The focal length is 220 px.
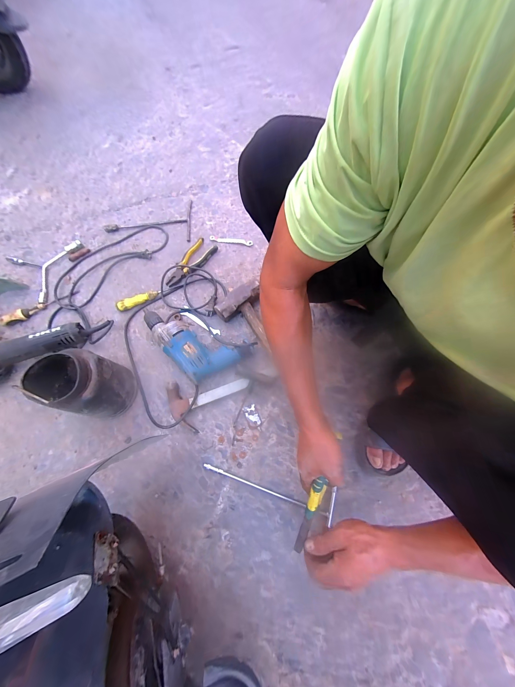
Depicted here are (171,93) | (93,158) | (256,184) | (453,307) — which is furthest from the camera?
(171,93)

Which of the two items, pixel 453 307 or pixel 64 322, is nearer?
pixel 453 307

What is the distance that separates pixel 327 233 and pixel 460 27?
131 millimetres

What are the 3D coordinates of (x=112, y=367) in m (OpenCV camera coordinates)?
(-0.317, 0.051, 0.485)

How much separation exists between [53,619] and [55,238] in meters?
1.01

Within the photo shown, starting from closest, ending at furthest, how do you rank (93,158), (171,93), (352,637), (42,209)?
(352,637) → (42,209) → (93,158) → (171,93)

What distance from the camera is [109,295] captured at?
685mm

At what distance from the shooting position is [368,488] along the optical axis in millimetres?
495

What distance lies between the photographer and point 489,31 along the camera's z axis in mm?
110

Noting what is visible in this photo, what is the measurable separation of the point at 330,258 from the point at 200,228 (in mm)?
629

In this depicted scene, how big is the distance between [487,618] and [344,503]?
319 mm

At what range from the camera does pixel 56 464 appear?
53.3cm

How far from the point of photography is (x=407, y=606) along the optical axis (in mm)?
436

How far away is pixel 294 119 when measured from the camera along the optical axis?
10.94 inches

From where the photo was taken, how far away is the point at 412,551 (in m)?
0.32

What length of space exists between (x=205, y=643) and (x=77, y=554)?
394 mm

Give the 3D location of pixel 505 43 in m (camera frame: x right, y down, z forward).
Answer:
(0.122, -0.147, 0.109)

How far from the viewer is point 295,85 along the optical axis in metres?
1.04

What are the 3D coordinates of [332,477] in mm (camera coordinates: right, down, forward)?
(112, 201, 334)

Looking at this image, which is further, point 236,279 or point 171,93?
point 171,93

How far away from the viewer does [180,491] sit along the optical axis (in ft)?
1.64

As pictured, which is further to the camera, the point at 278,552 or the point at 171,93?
the point at 171,93

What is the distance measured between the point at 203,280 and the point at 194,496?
1.838ft
